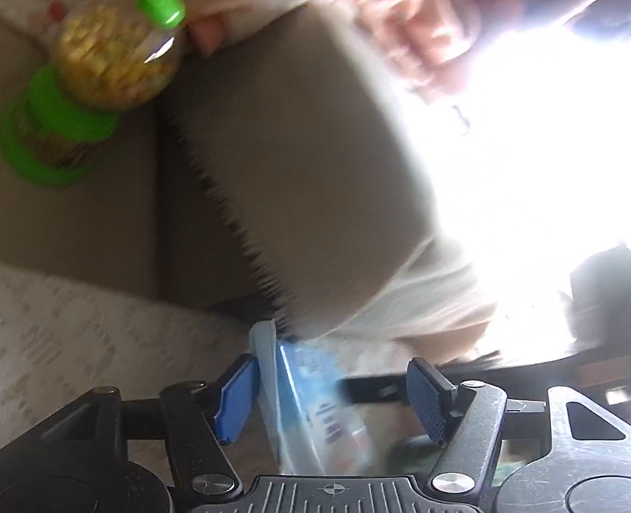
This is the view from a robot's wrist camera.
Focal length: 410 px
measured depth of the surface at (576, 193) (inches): 77
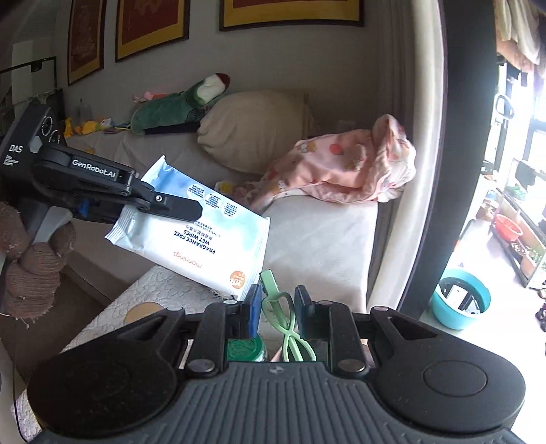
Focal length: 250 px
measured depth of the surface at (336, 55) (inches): 34
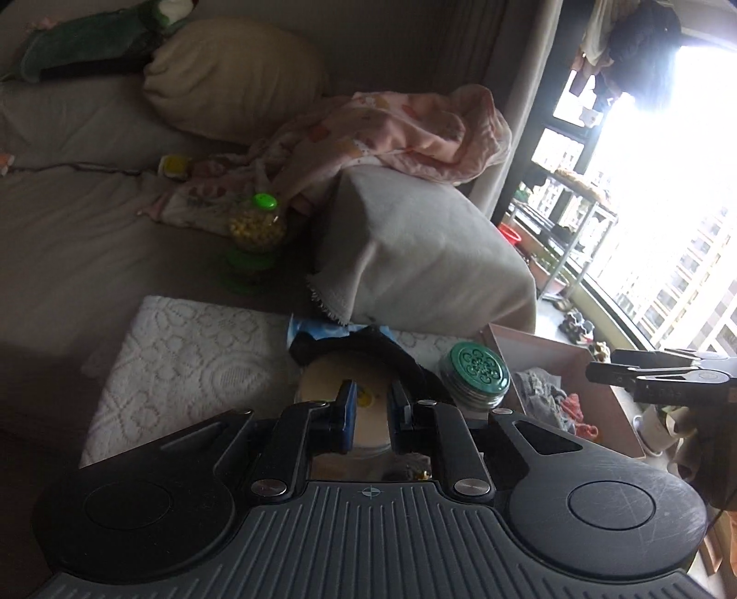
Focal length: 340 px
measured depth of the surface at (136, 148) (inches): 26
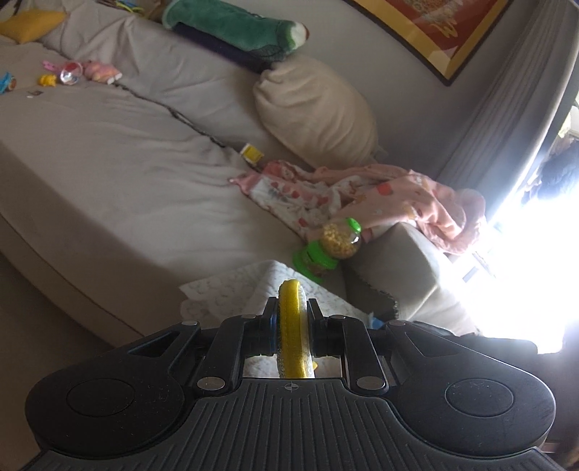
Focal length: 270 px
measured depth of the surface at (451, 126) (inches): 40
